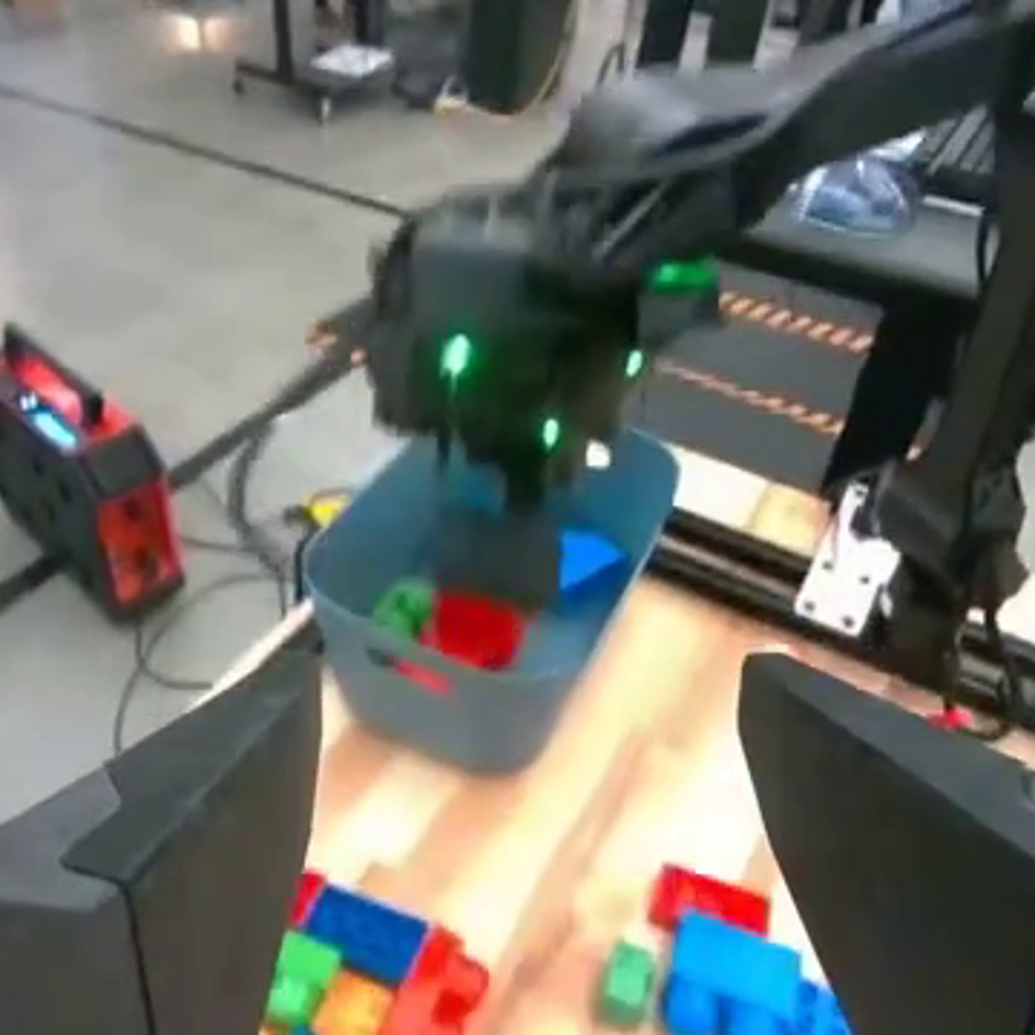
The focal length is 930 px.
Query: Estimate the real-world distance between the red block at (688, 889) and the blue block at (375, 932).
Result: Approximately 17.8cm.
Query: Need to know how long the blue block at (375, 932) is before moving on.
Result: It measures roughly 6.1cm.
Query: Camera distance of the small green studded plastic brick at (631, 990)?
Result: I'd estimate 47.4cm.
